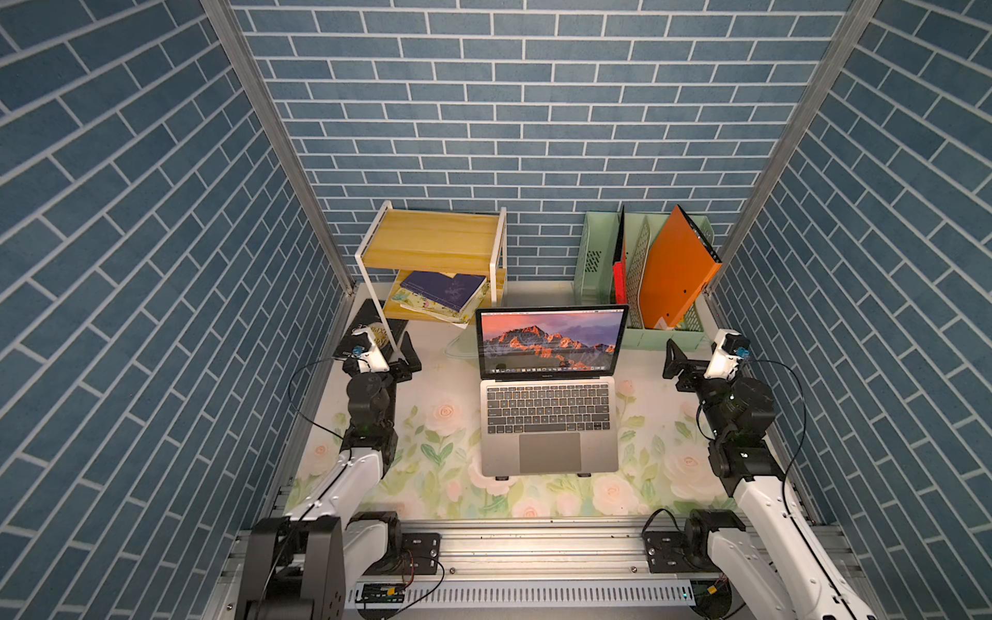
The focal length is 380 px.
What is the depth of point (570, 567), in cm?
74.0
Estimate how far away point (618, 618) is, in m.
0.995
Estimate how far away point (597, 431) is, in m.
0.852
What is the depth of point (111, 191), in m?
0.527
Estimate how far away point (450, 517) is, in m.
0.802
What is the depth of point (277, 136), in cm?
87.8
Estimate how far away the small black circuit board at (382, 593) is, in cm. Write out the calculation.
Real size ~ 8.4 cm
Edge pixels: (361, 593), (404, 593)
Size in pixels = 404 - 361 = 43 px
Depth = focal length * real size / size in pixels = 380 * 8.4 / 43 = 74.2 cm
